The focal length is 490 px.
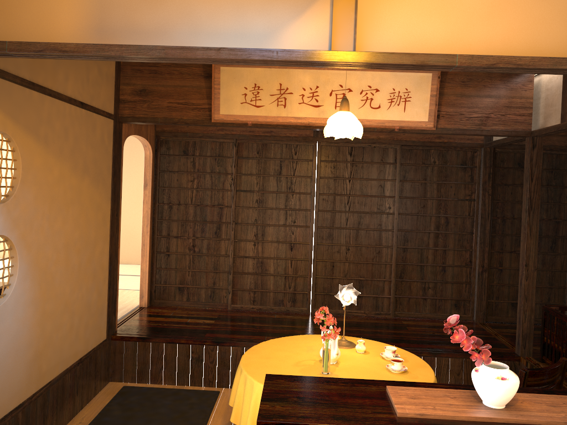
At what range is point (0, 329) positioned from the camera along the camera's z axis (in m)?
2.89

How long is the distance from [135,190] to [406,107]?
571 centimetres

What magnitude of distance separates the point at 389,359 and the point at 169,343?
2.15 metres

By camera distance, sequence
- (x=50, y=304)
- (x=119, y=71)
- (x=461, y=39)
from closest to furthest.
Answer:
(x=461, y=39), (x=50, y=304), (x=119, y=71)

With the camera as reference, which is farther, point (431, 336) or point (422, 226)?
point (422, 226)

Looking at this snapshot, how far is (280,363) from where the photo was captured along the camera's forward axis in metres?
3.32

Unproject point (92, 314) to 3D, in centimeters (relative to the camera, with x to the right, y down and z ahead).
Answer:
(-163, 98, 417)

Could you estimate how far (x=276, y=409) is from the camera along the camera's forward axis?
2.01 metres

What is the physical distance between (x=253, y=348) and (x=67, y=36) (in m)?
2.41

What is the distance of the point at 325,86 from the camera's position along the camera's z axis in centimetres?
442

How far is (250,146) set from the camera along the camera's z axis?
5714mm

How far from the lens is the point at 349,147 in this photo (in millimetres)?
5673

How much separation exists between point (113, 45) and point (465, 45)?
1.58 meters

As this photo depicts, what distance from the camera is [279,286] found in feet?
18.8

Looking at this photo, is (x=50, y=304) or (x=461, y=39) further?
(x=50, y=304)

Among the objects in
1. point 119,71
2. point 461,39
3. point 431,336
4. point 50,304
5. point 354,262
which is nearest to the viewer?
point 461,39

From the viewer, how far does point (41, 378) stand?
11.1ft

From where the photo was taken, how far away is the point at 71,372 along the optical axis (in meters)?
3.81

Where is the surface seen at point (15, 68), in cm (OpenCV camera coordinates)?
(-160, -77, 293)

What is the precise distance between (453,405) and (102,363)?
338 cm

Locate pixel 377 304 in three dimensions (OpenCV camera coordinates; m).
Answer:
(1.09, 1.23, 5.69)

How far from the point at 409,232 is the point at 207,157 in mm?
2518

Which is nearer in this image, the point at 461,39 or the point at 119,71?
the point at 461,39
